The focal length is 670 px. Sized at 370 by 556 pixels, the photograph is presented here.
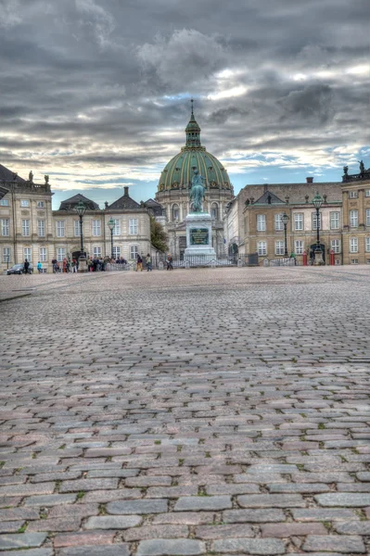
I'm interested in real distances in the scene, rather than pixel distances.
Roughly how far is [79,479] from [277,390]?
2.51 m

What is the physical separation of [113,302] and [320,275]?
16639mm

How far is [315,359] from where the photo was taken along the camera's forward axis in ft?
23.8

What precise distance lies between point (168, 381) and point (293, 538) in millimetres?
3490

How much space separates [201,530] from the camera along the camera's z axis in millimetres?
2947

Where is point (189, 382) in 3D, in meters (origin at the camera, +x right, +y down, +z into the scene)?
(0.04, 0.96, 6.18)

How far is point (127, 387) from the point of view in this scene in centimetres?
604

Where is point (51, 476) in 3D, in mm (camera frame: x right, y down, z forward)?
(-738, 1099, 3705)

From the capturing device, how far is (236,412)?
5008 mm

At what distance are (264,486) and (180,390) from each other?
2.42 meters

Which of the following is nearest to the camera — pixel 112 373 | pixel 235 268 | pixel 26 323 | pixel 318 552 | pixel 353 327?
pixel 318 552

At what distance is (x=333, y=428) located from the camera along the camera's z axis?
14.8 ft

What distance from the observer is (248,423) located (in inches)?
185

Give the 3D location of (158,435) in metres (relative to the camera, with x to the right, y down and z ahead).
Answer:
(-0.18, 1.05, 4.45)

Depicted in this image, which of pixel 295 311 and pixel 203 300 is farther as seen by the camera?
pixel 203 300

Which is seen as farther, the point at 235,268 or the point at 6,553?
the point at 235,268

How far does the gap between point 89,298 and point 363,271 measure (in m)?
22.1

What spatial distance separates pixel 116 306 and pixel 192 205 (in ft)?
192

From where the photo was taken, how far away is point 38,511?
3.21 m

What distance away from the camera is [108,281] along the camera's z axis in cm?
3222

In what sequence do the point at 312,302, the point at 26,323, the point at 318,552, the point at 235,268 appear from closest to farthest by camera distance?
the point at 318,552
the point at 26,323
the point at 312,302
the point at 235,268

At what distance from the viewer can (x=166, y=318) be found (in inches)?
467

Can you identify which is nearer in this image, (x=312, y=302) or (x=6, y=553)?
(x=6, y=553)
